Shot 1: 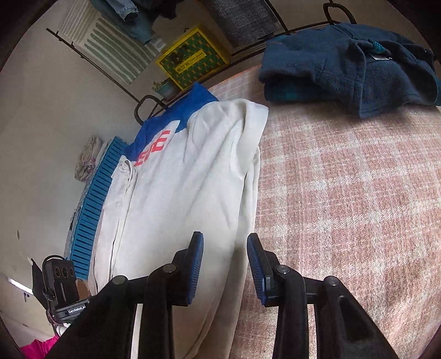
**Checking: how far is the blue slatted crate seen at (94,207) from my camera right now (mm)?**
About 1505 millimeters from the camera.

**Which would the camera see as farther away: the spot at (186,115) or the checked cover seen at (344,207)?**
The spot at (186,115) lies farther out.

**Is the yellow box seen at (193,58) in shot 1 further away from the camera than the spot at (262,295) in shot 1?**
Yep

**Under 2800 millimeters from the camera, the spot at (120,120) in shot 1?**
Yep

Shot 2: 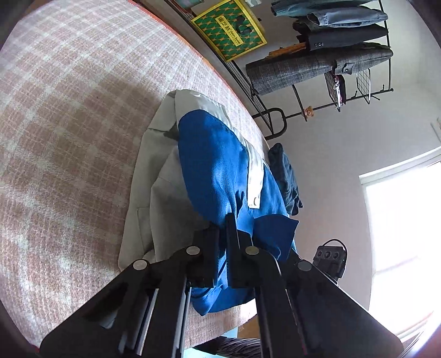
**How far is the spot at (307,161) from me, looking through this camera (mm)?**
1393 millimeters or so.

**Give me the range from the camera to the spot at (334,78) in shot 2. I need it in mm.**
797 millimeters from the camera.

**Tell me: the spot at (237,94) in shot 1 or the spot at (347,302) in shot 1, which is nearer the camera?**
I'd say the spot at (347,302) in shot 1.

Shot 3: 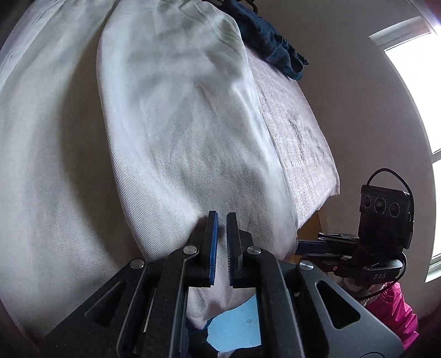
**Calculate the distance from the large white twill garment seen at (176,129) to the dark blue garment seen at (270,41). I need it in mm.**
Just about 361 millimeters.

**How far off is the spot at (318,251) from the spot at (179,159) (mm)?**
Approximately 199 millimeters.

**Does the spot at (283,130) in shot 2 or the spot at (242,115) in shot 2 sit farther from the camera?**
It would be the spot at (283,130) in shot 2.

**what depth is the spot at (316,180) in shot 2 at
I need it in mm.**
The spot at (316,180) in shot 2 sits about 1286 millimeters away.

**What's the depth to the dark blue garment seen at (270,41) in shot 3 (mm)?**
297 millimeters or so.

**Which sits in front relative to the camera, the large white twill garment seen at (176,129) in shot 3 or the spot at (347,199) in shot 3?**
The nearer one is the large white twill garment seen at (176,129) in shot 3.

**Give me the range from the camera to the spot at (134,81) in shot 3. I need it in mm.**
The depth is 103 millimeters.

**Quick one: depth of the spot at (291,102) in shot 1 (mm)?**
Approximately 196 millimeters.

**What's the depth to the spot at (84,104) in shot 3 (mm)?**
87 millimeters from the camera.

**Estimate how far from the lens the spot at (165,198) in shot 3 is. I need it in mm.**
98 millimeters from the camera.

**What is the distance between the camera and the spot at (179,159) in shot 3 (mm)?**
Approximately 117 millimeters.

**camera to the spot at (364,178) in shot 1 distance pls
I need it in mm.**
107 millimeters or so.

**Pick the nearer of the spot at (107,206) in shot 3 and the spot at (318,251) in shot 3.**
The spot at (107,206) in shot 3 is closer to the camera.

